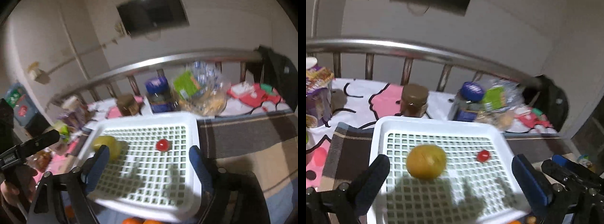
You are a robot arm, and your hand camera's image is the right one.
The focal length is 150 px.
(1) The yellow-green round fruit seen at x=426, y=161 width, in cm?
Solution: 6.5 cm.
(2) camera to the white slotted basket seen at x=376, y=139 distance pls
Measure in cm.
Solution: 25.3 cm.
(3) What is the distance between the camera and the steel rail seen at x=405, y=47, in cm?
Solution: 42.9 cm.
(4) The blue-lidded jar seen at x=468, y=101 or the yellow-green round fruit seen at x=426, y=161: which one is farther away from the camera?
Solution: The blue-lidded jar.
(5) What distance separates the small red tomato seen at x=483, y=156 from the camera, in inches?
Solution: 12.2 in.
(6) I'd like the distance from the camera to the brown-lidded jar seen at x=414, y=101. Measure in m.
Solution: 0.349 m.
